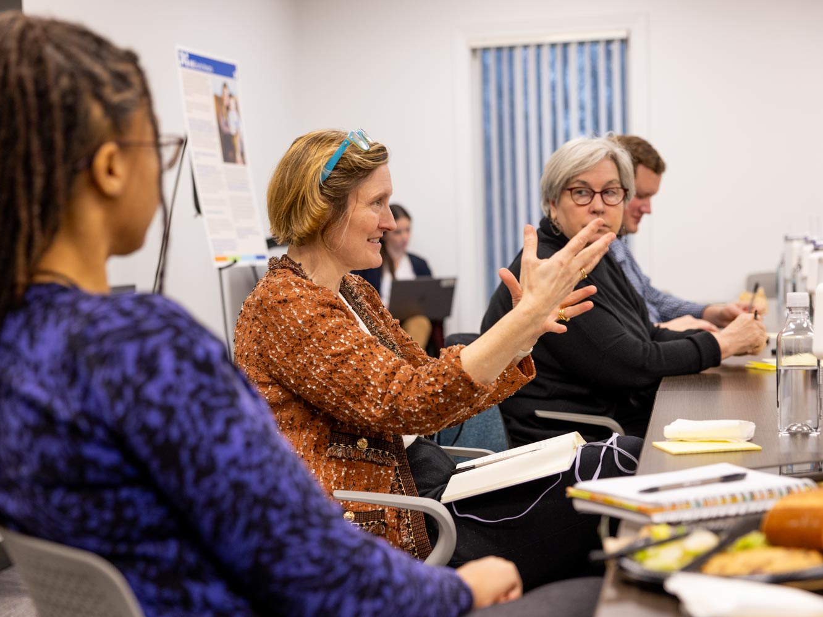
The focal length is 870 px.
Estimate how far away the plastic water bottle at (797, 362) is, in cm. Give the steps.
Opposite edges: (798, 292), (797, 434)
Physical size across the view: about 26.2 cm
Size in pixels = sqrt((798 - 797)^2 + (434 - 292)^2) = 142 px
Depth = focal length * physical size / size in pixels = 870 * 26.2 / 142 = 160.5 cm
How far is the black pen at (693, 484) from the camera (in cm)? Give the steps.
Opposite edges: (640, 492), (746, 475)
Physical size across the view: about 13.4 cm
Size in pixels = sqrt((746 - 640)^2 + (492 - 475)^2) = 107 px
Depth = focal length * physical size / size in pixels = 870 * 13.4 / 107 = 109.0 cm
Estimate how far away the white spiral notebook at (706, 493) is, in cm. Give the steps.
Opposite edges: (574, 507), (808, 480)
Physical size across the view: about 27.2 cm
Size in pixels = sqrt((808 - 574)^2 + (507 - 480)^2) = 236 px
Depth = focal length * physical size / size in pixels = 870 * 27.2 / 236 = 100.3 cm
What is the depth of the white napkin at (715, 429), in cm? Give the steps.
Opposite edges: (663, 429), (754, 429)
Physical size across the view: about 15.5 cm
Size in pixels = 754 - 663 = 91 px
Depth = focal length * physical size / size in pixels = 870 * 15.5 / 91 = 148.2 cm
